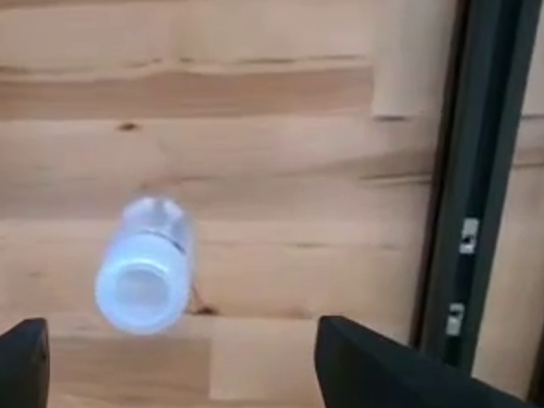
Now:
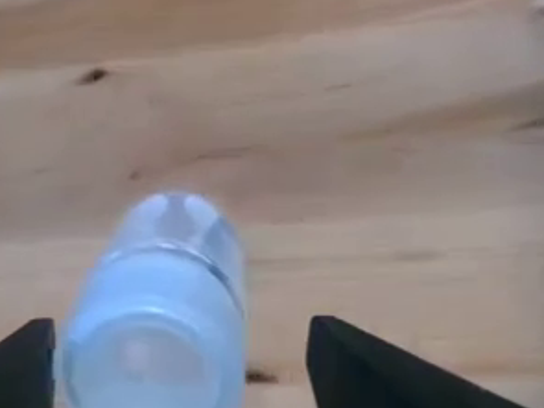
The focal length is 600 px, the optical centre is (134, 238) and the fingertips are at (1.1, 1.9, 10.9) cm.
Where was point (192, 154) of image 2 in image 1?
[179, 177]
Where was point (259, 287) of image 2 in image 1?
[209, 257]
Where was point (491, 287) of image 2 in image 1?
[345, 265]
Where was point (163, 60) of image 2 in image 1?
[169, 122]
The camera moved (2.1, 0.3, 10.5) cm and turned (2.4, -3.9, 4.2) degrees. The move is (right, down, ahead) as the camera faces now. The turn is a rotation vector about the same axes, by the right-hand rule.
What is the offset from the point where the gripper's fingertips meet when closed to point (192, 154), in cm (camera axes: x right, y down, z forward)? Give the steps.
Match in image 1: (179, 177)
Lens distortion: small
Corrected for the turn = (179, 177) rotated by (-2.4, 3.9, -4.2) degrees = (216, 197)
Disparity in y = 197 - 154 = 43 px
Pixels from centre = 197 - 238 = -41 px
Depth = (focal length * move down - pixels from centre * move ahead) / disparity = (600 * 0.3 - (-41) * 10.5) / 43 = (180 - (-430.5)) / 43 = 610.5 / 43 = 14.2 cm
Right of the camera = (x - centre x) * depth / focal length = (192 - 134) * 14.2 / 600 = 1.4 cm
Down from the camera = (y - centre y) * depth / focal length = (154 - 238) * 14.2 / 600 = -2.0 cm
From the fingertips = (right, down, depth) - fingertips = (1.4, -2.0, 14.2) - (1.1, 1.9, 10.9) = (0.3, -3.9, 3.3) cm
Would the fingertips close on that exact spot? no
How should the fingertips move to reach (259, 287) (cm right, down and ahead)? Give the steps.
Match in image 1: (209, 257)
Lens distortion: small, but the point shifts too little to triangulate reliably
Depth by eye ≈ 15.7 cm
Right of the camera = (x - centre x) * depth / focal length = (259 - 134) * 15.7 / 600 = 3.3 cm
Down from the camera = (y - centre y) * depth / focal length = (287 - 238) * 15.7 / 600 = 1.3 cm
From the fingertips = (right, down, depth) - fingertips = (3.3, 1.3, 15.7) - (1.1, 1.9, 10.9) = (2.2, -0.6, 4.8) cm
Would the fingertips close on that exact spot? no
